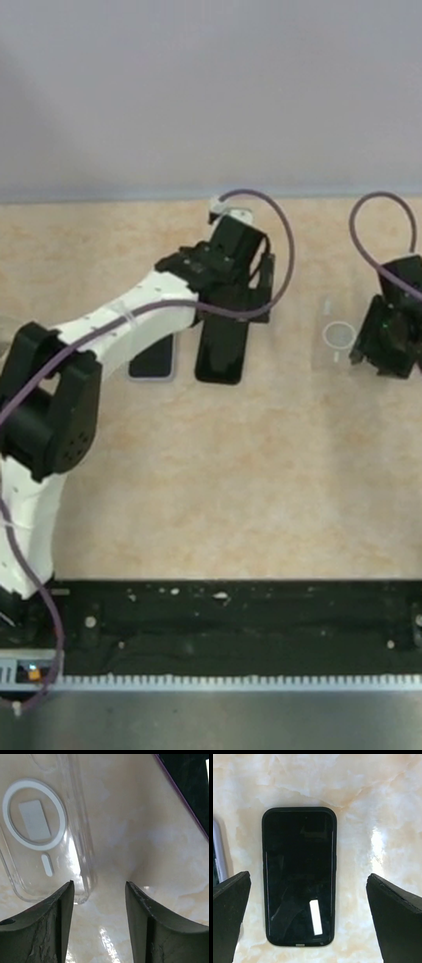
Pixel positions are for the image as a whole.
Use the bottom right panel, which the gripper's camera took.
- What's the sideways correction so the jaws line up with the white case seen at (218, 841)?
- 91 mm left
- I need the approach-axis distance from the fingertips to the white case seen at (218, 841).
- 62 mm
